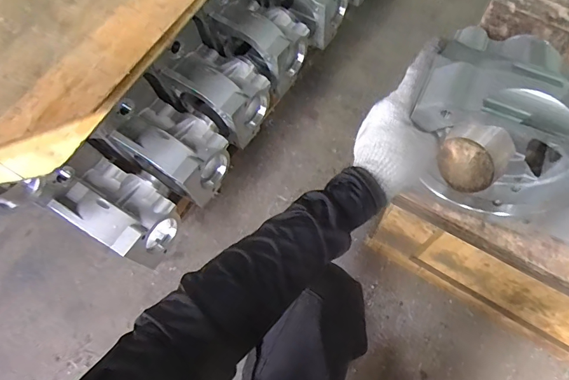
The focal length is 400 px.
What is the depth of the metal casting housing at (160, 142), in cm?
81.3
